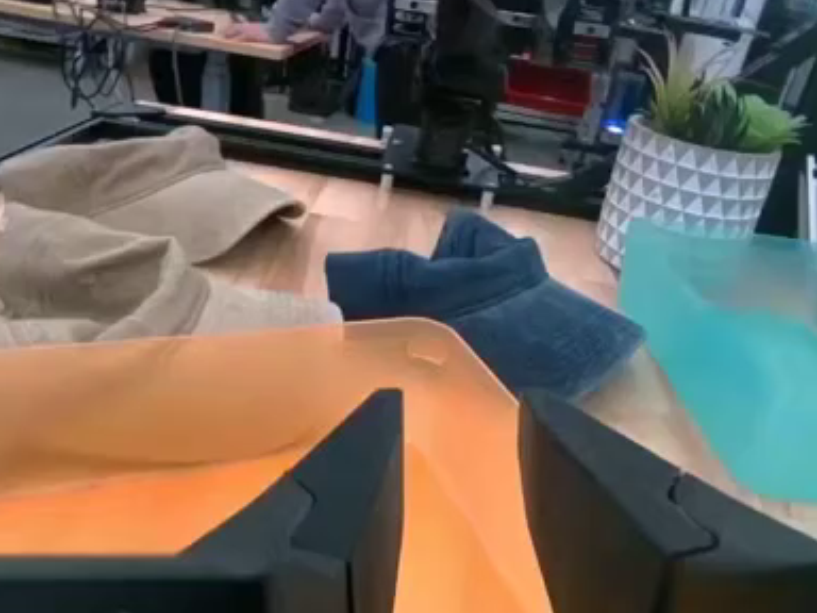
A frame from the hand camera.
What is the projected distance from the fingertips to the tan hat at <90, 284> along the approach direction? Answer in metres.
0.262
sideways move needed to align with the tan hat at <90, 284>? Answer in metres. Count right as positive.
-0.183
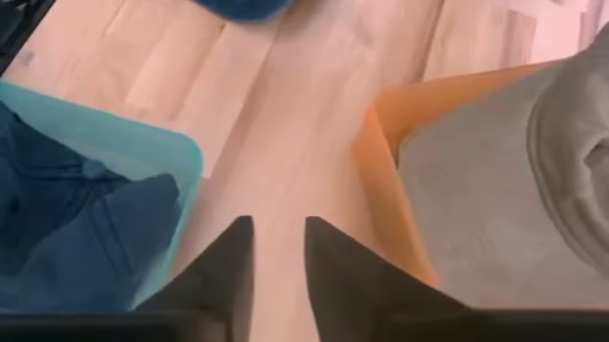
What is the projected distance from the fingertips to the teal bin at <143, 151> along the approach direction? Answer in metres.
0.162
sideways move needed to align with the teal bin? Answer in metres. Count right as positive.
-0.085
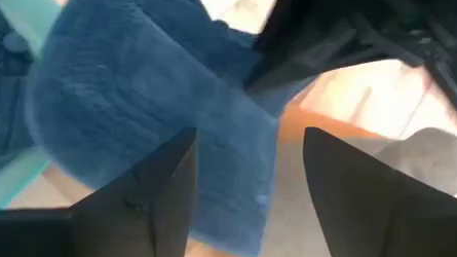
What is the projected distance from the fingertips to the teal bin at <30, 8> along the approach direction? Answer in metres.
0.152
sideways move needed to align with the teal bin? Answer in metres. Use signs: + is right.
-0.154
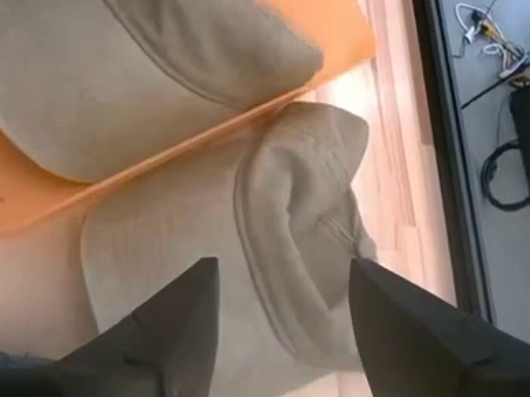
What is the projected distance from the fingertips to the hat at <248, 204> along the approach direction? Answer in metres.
0.113
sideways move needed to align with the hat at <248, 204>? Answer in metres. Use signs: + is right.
-0.011
